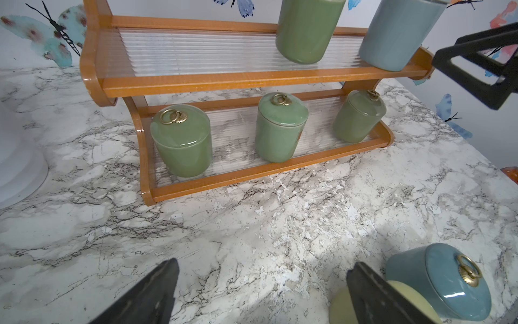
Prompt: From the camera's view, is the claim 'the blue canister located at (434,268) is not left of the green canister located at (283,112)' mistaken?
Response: no

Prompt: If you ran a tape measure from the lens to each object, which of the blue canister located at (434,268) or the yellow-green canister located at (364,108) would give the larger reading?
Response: the yellow-green canister

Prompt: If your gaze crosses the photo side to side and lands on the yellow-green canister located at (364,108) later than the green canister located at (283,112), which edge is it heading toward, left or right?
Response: right

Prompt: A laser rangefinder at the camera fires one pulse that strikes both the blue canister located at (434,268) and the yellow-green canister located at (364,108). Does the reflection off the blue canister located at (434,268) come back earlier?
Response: yes

